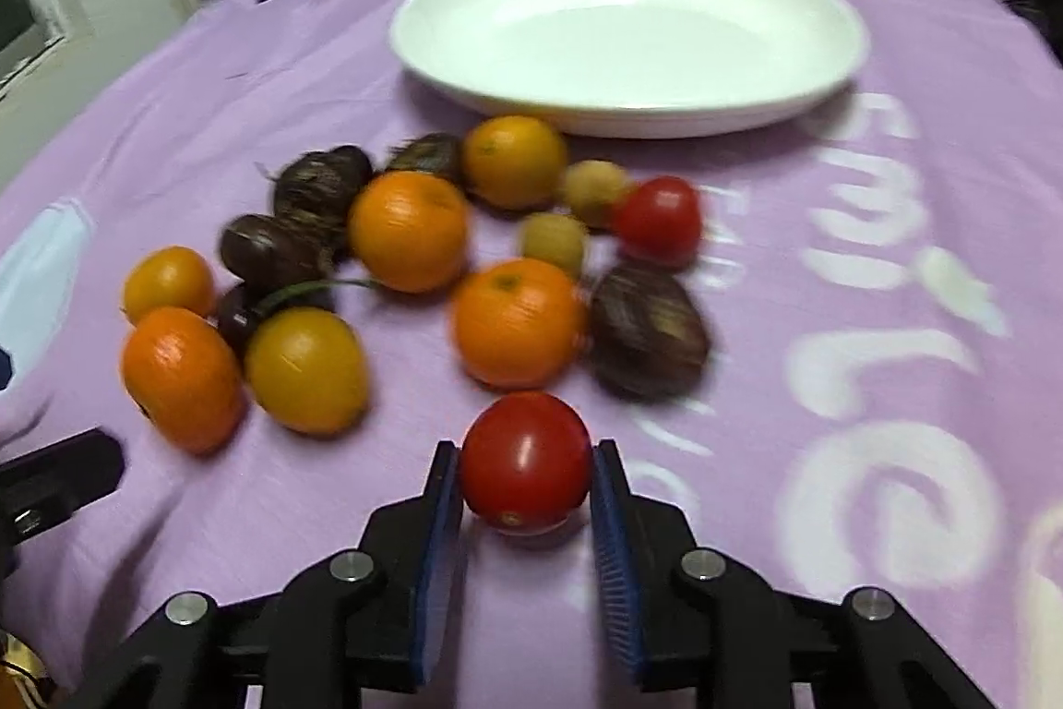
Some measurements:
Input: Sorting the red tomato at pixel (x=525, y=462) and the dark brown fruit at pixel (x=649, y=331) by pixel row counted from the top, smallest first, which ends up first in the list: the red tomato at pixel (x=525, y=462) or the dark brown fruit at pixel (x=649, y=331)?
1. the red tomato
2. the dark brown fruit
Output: 2
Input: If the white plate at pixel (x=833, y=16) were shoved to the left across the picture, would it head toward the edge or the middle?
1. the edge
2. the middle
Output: 2
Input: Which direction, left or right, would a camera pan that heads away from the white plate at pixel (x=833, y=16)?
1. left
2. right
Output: 1
